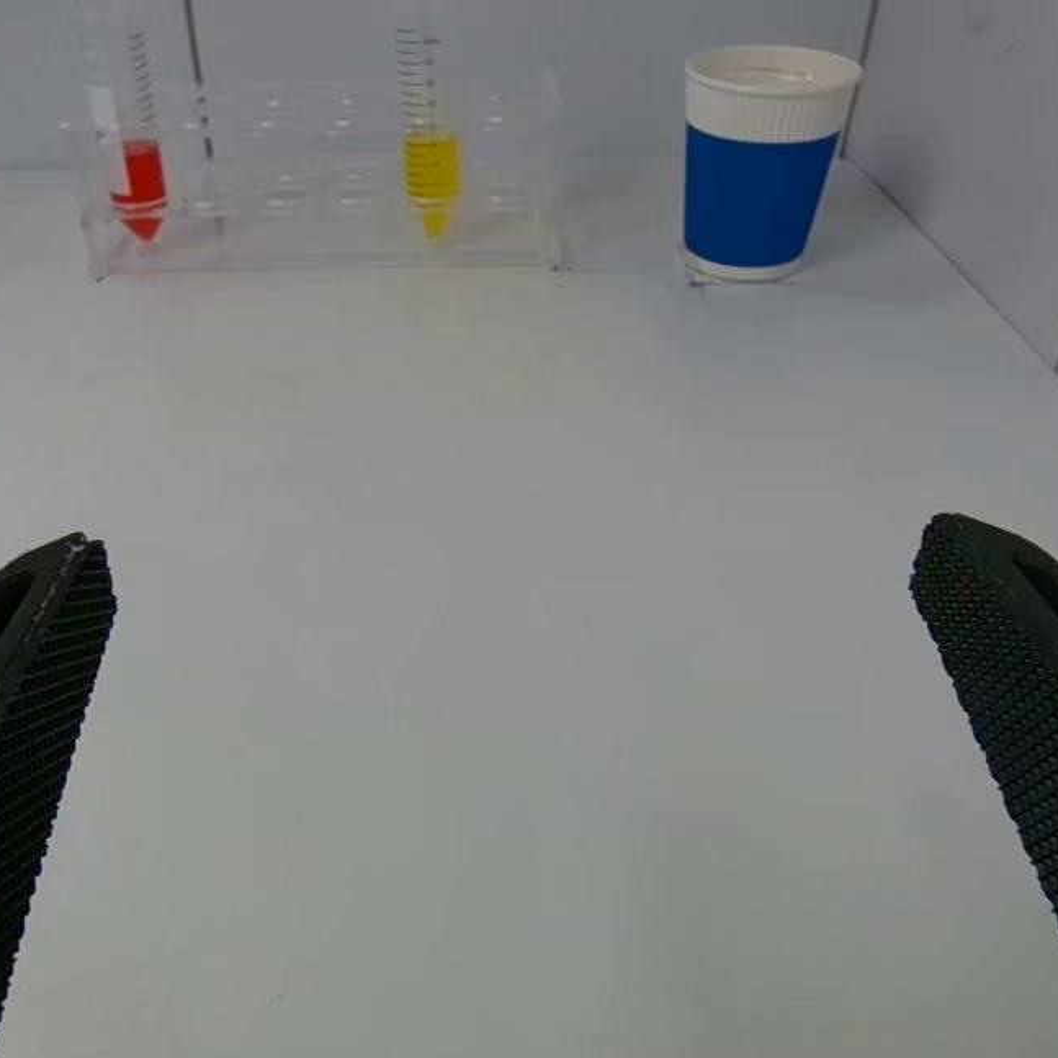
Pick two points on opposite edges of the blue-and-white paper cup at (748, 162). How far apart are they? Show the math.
Real span ≈ 6.3 cm
Edge pixels: (687, 162), (829, 164)
Span in pixels = √((829 - 687)² + (164 - 162)²) = 142 px
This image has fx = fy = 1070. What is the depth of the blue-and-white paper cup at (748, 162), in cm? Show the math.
Distance from the camera = focal length × real span / span in pixels = 1070 × 6.3 / 142 = 47.5 cm
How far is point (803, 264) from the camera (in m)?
0.528
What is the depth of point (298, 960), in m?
0.237
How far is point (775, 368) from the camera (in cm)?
44.5
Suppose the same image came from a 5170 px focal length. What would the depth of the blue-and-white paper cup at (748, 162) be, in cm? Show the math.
Distance from the camera = focal length × real span / span in pixels = 5170 × 6.3 / 142 = 229.4 cm
